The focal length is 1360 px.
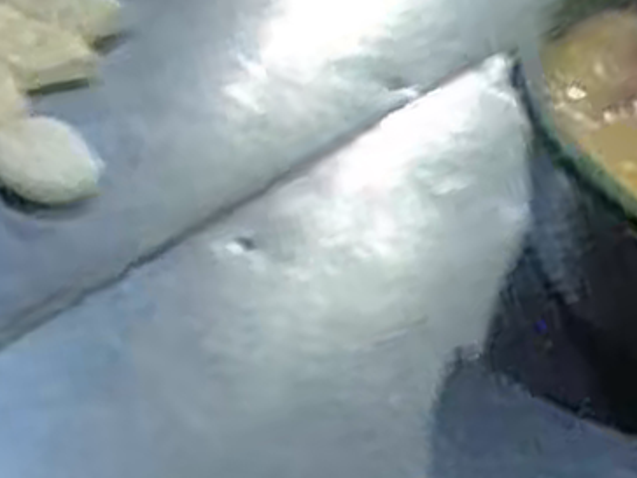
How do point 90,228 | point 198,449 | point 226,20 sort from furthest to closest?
point 226,20 → point 90,228 → point 198,449

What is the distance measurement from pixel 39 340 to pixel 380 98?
333mm

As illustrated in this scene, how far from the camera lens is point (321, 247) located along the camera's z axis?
79.3 centimetres

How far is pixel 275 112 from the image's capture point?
88.5cm

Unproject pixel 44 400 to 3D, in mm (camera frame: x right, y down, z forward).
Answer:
(-134, 79, 655)

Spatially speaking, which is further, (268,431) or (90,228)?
(90,228)

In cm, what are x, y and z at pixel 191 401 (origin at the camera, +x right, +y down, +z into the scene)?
(-6.4, 8.2, 67.8)

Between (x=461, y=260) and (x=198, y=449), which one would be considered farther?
(x=461, y=260)

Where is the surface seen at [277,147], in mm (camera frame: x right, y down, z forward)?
(-26, -57, 849)

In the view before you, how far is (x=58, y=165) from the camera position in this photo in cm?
76.6

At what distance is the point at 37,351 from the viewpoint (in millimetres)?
676

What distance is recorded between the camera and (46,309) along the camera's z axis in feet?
2.288

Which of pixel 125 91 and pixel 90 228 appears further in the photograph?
pixel 125 91

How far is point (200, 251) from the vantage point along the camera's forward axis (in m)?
0.762

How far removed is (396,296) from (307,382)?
91mm

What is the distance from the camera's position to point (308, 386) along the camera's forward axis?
2.323ft

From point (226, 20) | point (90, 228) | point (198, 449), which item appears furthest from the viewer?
point (226, 20)

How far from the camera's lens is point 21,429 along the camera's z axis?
0.638 m

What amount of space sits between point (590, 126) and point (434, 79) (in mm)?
188

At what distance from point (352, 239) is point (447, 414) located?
0.464 ft

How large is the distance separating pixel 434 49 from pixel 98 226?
32.7 centimetres

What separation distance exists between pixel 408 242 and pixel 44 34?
0.862ft

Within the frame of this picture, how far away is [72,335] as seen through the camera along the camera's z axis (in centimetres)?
68.9
